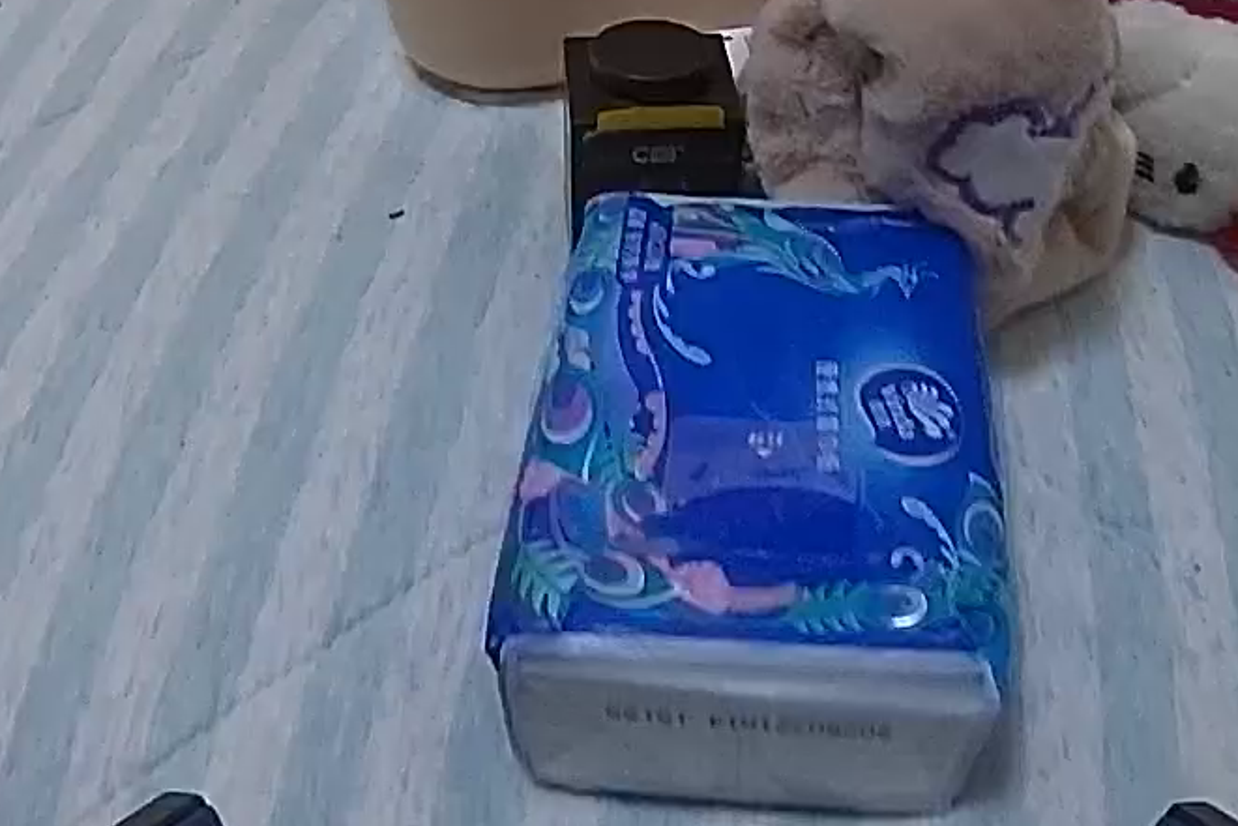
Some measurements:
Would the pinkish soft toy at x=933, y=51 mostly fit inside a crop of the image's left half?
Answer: no
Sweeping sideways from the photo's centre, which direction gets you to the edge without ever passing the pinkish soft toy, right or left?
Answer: left
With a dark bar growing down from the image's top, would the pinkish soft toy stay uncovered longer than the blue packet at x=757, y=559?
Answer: no
